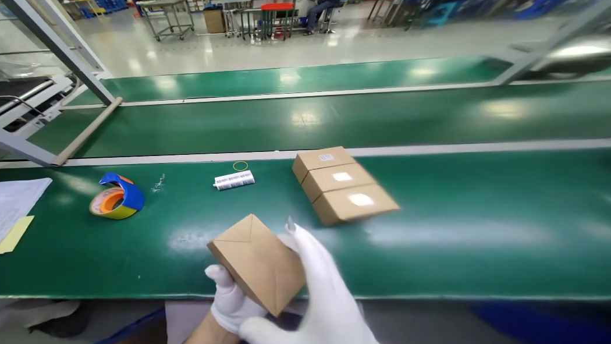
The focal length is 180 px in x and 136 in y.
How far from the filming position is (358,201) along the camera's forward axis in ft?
1.279

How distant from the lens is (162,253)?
1.088ft

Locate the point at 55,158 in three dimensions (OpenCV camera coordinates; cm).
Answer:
(-77.5, -4.3, 36.0)

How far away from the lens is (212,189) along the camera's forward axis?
453 millimetres

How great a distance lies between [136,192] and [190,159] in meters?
0.212

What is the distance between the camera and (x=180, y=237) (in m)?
0.362

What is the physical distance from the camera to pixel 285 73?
15.550ft

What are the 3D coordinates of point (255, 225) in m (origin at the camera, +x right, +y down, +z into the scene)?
(-0.067, 0.097, 0.249)

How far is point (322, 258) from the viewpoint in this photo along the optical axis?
0.206 metres

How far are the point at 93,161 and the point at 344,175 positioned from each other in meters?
0.791

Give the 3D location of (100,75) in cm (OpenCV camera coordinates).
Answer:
(-131.8, -84.4, 76.7)

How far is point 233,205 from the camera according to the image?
44.4 centimetres

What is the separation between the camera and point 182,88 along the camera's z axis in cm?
460.3

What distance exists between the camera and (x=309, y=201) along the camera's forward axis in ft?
1.599

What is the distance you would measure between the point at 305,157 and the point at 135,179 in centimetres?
49.7
